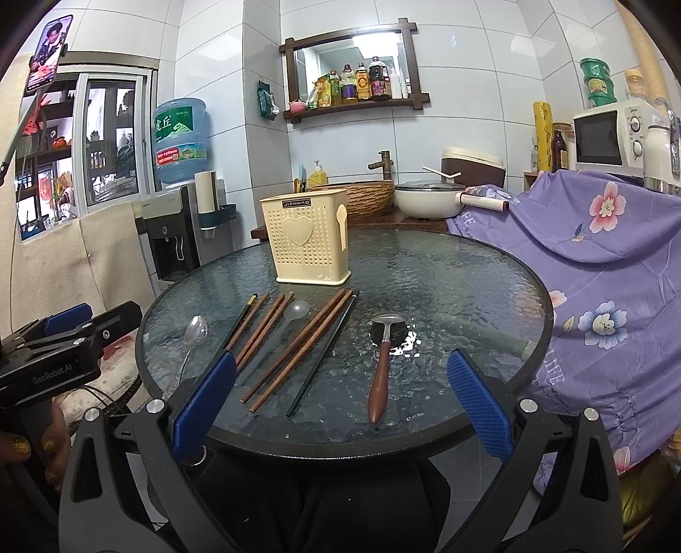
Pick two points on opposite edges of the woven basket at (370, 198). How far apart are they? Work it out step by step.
Actual span ~ 14.1 cm
Edge pixels: (353, 183), (356, 219)
Span in pixels = sqrt((356 - 353)**2 + (219 - 183)**2) = 36 px
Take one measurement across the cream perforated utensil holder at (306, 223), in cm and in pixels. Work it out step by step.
Actual span ~ 15.8 cm
Edge pixels: (303, 192), (309, 283)
Span in pixels = sqrt((309 - 303)**2 + (283 - 192)**2) = 91 px
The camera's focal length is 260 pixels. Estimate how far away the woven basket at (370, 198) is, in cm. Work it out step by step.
Depth = focal length * actual span / span in pixels = 260 * 14.1 / 36 = 101.8 cm
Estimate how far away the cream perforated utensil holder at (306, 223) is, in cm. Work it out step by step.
Depth = focal length * actual span / span in pixels = 260 * 15.8 / 91 = 45.1 cm
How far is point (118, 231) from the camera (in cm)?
84.3
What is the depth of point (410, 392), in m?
0.211
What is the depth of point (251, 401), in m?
0.214
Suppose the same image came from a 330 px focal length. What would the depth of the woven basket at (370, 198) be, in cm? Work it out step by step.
Depth = focal length * actual span / span in pixels = 330 * 14.1 / 36 = 129.2 cm
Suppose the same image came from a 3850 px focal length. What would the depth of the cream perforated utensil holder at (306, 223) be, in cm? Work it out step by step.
Depth = focal length * actual span / span in pixels = 3850 * 15.8 / 91 = 668.5 cm
